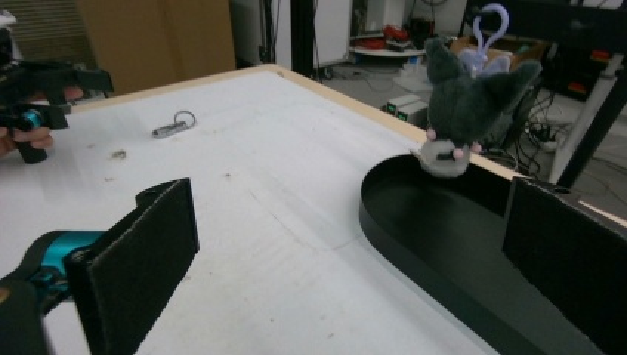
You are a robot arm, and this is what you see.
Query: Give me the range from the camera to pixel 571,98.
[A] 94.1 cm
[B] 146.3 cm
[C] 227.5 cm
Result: C
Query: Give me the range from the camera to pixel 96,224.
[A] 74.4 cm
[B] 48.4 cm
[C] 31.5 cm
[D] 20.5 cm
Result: C
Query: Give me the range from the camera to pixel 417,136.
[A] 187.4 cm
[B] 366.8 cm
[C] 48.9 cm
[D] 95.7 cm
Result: C
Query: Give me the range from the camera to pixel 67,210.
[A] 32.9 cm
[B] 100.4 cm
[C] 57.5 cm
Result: A
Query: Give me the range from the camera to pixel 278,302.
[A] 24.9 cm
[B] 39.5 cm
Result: A
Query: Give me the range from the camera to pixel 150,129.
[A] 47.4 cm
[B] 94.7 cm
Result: A
